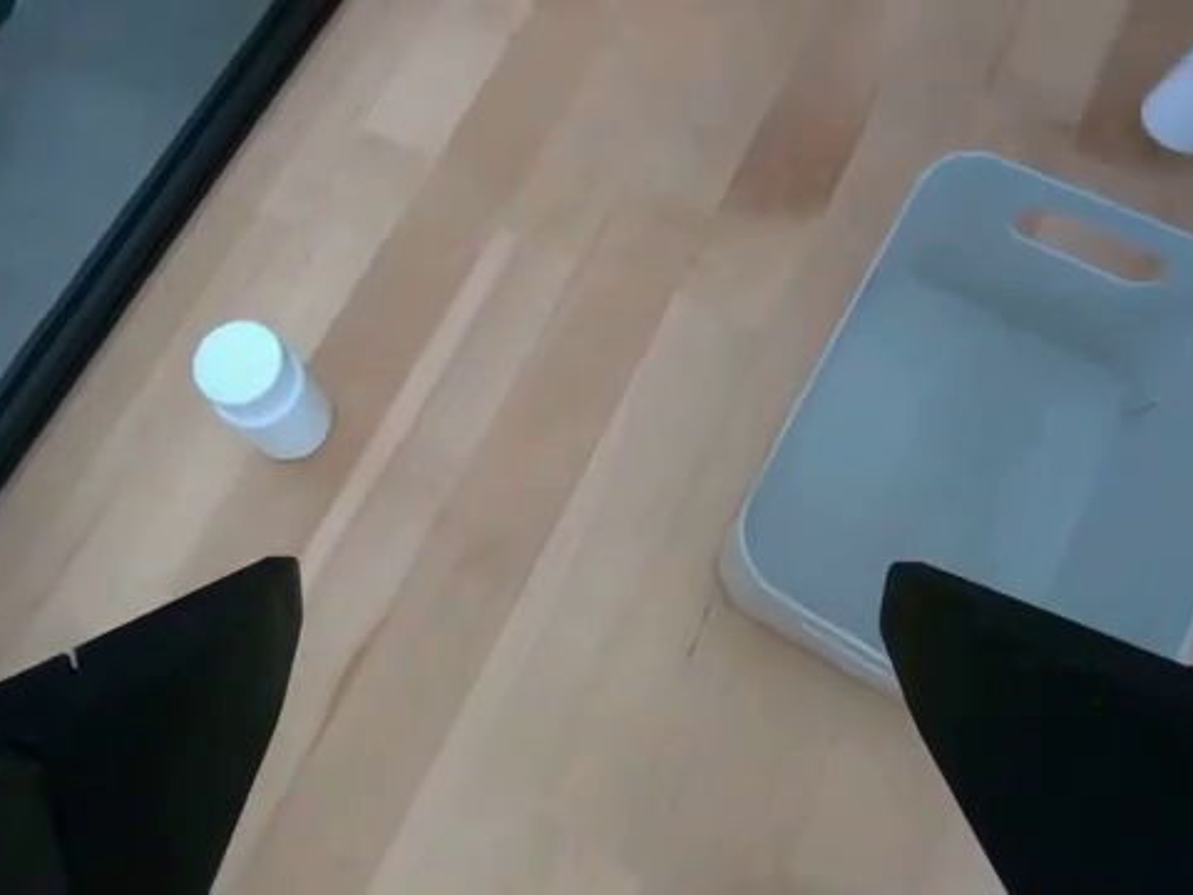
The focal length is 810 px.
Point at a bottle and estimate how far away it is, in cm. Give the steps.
Position in the image: (262, 389)
Edges: (231, 423), (297, 357)
Span in the image = sqrt((297 - 231)**2 + (423 - 357)**2) = 93 px
Actual span ~ 3.9 cm
Depth = focal length * actual span / span in the image = 810 * 3.9 / 93 = 34.0 cm
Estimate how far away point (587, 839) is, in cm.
32.2
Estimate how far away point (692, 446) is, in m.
0.37
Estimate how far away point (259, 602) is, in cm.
9.4
